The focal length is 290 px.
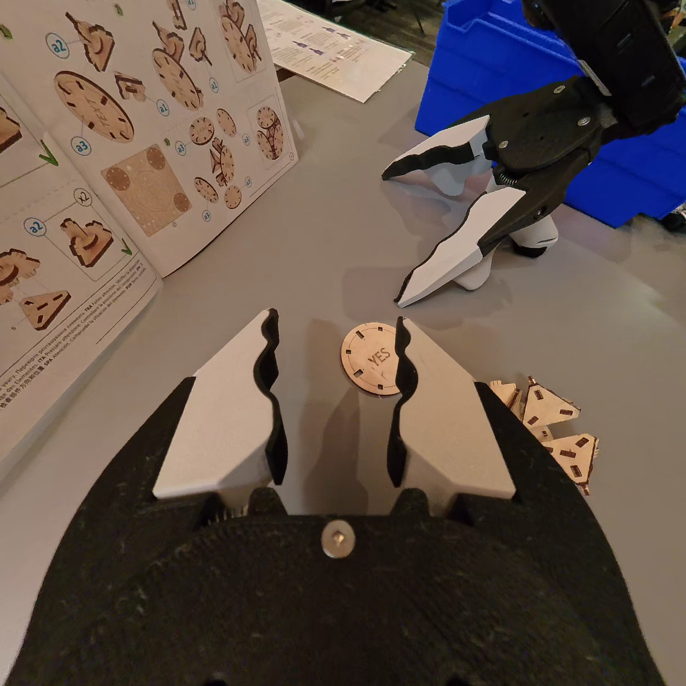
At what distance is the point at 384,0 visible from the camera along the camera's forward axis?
279.0cm

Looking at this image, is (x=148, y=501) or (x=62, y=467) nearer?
(x=148, y=501)

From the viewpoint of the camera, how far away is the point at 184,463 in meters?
0.066

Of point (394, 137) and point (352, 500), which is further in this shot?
point (394, 137)

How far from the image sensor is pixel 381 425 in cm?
17.2

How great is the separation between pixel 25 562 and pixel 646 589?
0.299 m

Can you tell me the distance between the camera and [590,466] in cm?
15.0

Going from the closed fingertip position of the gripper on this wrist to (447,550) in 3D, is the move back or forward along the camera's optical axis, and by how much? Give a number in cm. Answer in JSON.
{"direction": "back", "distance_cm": 10.4}

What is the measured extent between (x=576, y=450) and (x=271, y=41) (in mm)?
580

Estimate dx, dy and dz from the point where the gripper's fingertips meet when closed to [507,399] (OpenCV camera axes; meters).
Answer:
(0.095, 0.047, 0.013)

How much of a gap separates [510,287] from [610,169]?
0.593ft

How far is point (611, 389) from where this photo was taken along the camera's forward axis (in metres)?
0.216

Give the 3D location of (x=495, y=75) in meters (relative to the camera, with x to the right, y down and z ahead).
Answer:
(0.148, -0.261, 0.280)

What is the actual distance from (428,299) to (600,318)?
0.161m

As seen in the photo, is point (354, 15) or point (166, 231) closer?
point (166, 231)

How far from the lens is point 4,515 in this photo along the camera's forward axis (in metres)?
0.123

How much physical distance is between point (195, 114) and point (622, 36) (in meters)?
0.227

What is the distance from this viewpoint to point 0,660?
0.105 meters

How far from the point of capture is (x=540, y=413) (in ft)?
0.565

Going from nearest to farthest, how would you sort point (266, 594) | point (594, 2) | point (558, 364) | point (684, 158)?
point (266, 594) < point (594, 2) < point (558, 364) < point (684, 158)

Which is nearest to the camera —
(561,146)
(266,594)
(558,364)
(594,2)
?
(266,594)

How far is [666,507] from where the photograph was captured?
18.0cm

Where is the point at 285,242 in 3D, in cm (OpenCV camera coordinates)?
(-4.6, -8.0, 22.9)

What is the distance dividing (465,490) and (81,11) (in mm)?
234

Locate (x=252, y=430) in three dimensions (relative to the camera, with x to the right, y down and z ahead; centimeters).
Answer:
(-2.3, 2.2, 7.4)

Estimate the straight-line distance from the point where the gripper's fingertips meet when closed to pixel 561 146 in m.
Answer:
0.164

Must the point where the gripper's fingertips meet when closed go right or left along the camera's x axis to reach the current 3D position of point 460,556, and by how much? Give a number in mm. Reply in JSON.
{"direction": "right", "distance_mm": 20}
